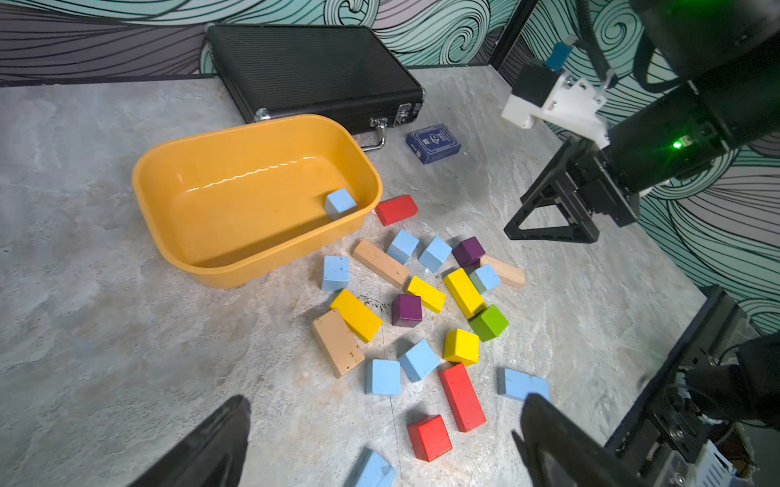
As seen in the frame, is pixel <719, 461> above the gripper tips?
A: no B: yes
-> A
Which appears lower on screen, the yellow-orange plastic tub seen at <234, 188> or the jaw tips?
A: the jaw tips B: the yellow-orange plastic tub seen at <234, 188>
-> A
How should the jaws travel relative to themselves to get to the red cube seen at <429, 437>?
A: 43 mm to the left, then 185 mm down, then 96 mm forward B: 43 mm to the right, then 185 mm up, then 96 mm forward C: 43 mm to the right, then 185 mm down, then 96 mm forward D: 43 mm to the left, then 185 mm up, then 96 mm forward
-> C
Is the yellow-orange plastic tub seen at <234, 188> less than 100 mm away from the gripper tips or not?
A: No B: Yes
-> A
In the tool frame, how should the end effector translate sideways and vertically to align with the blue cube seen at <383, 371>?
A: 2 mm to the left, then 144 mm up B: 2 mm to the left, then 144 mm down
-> B
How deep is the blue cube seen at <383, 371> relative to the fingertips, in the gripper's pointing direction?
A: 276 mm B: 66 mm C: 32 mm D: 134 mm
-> D
